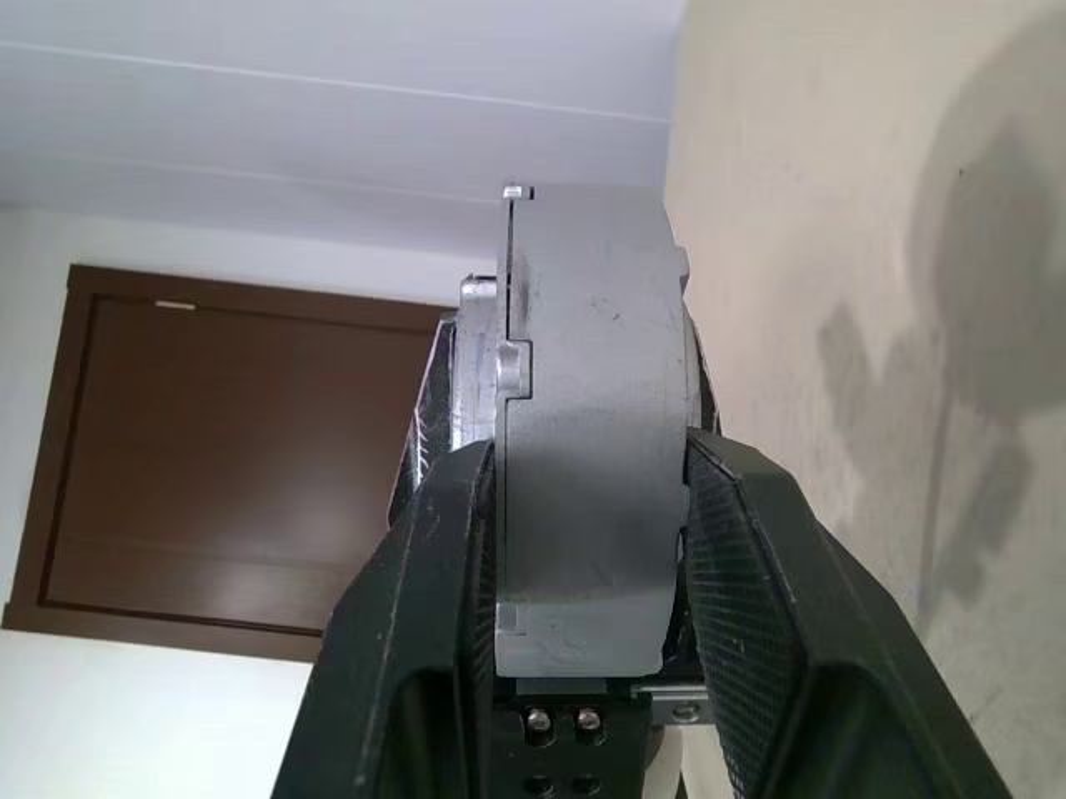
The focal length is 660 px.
Q1. The housing @ [590, 435] width?
A1. 26 millimeters.

Q2. From the camera, how far is the housing @ [590, 435]?
A2. 90 millimeters.

Q3. Whats the length of the housing @ [590, 435]
A3. 80 millimeters.

